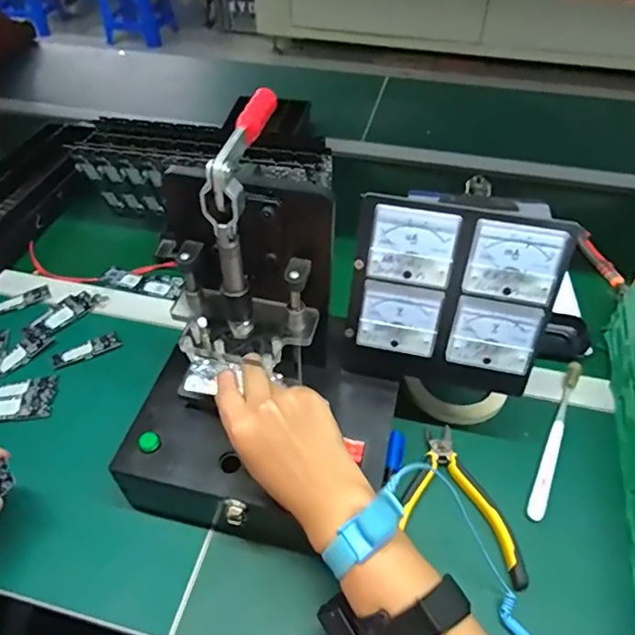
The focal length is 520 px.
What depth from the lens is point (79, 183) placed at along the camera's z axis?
2.763 feet

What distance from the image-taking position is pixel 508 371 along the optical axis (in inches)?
16.78

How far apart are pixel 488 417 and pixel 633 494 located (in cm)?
14.0

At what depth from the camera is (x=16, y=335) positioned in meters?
0.609

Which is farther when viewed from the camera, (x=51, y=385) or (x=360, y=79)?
(x=360, y=79)

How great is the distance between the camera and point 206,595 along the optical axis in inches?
16.34

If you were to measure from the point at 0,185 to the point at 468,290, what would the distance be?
0.751 metres

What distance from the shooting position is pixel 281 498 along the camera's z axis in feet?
1.129

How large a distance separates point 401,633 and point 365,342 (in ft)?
0.703

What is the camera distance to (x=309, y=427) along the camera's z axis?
35.6 cm

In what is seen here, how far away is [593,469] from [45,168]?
89.1 cm

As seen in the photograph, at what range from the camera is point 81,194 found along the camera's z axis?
850 mm

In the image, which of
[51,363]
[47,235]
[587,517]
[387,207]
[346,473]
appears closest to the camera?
[346,473]

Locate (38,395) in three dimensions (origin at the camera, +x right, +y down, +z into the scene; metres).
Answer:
(-0.297, 0.082, 0.550)

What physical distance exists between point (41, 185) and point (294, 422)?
68.4cm

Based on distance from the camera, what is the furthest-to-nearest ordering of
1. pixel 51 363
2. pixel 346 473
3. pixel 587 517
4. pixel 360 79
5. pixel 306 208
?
pixel 360 79 > pixel 51 363 > pixel 587 517 > pixel 306 208 > pixel 346 473

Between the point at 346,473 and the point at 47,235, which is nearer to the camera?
the point at 346,473

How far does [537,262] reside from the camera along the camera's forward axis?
38.6 cm

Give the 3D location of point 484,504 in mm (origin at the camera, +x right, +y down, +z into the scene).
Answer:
(148, 165, 459)

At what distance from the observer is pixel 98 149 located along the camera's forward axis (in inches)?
24.28

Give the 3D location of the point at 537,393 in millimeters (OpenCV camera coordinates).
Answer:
(238, 82, 561)

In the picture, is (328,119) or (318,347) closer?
(318,347)

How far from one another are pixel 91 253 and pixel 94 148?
226 millimetres
